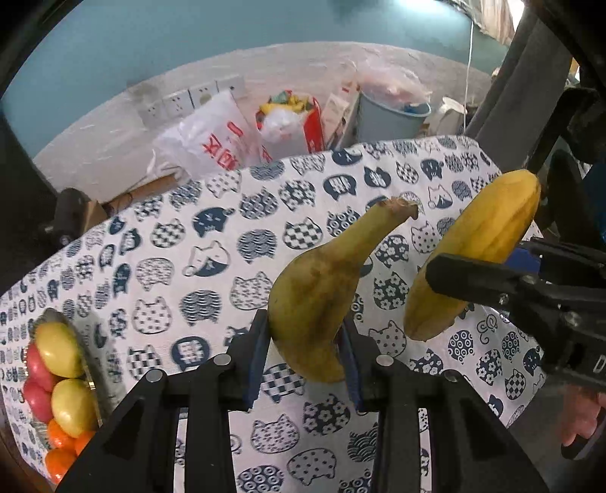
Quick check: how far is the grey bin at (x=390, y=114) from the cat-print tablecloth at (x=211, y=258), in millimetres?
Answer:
617 mm
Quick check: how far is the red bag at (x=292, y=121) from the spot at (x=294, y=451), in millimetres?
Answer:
601 mm
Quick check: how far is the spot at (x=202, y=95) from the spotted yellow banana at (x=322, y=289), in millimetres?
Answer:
727 mm
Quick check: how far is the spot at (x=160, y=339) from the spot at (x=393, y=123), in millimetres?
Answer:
724 mm
